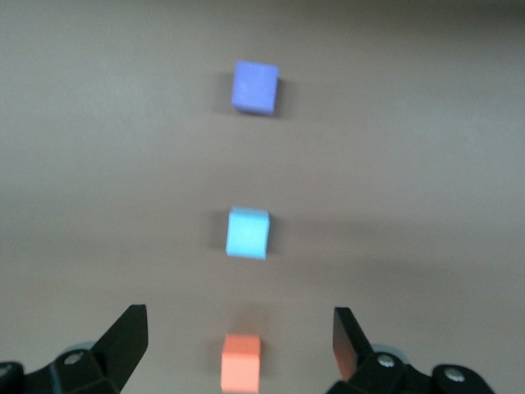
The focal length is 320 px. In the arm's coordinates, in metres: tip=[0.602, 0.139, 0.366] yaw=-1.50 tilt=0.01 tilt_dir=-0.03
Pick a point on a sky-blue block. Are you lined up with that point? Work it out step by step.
Sky-blue block: pixel (248, 225)
Going straight down, the gripper lands at: (255, 209)
Error right in the picture ≈ -0.009 m
Error up in the picture ≈ -0.016 m
Picture right, in the arm's axes = (cos(yaw), sin(yaw)) = (cos(-1.50), sin(-1.50)) = (0.071, -0.997)
Picture up, in the arm's axes = (-sin(yaw), cos(yaw)) = (0.997, 0.071)
Move = error right × picture right + error up × picture up = -0.009 × (0.071, -0.997) + (-0.016) × (0.997, 0.071) = (-0.017, 0.008) m
Target = tip + move = (0.602, 0.139) + (-0.017, 0.008) = (0.585, 0.147) m
Length of the move = √((-0.017)² + 0.008²) = 0.019 m
Lined up (within 0.02 m)? 0.019 < 0.02, so yes
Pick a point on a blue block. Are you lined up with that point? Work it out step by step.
Blue block: pixel (254, 93)
Going straight down, the gripper lands at: (255, 209)
Error right in the picture ≈ 0.001 m
Error up in the picture ≈ 0.176 m
Picture right, in the arm's axes = (cos(yaw), sin(yaw)) = (cos(-1.50), sin(-1.50)) = (0.071, -0.997)
Picture up, in the arm's axes = (-sin(yaw), cos(yaw)) = (0.997, 0.071)
Move = error right × picture right + error up × picture up = 0.001 × (0.071, -0.997) + 0.176 × (0.997, 0.071) = (0.176, 0.011) m
Target = tip + move = (0.602, 0.139) + (0.176, 0.011) = (0.778, 0.150) m
Length of the move = √(0.176² + 0.011²) = 0.176 m
Lined up (within 0.02 m)? 0.176 ≥ 0.02, so no
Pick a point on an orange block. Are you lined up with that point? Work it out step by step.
Orange block: pixel (241, 350)
Going straight down, the gripper lands at: (255, 209)
Error right in the picture ≈ -0.026 m
Error up in the picture ≈ -0.236 m
Picture right, in the arm's axes = (cos(yaw), sin(yaw)) = (cos(-1.50), sin(-1.50)) = (0.071, -0.997)
Picture up, in the arm's axes = (-sin(yaw), cos(yaw)) = (0.997, 0.071)
Move = error right × picture right + error up × picture up = -0.026 × (0.071, -0.997) + (-0.236) × (0.997, 0.071) = (-0.237, 0.009) m
Target = tip + move = (0.602, 0.139) + (-0.237, 0.009) = (0.365, 0.148) m
Length of the move = √((-0.237)² + 0.009²) = 0.237 m
Lined up (within 0.02 m)? 0.237 ≥ 0.02, so no
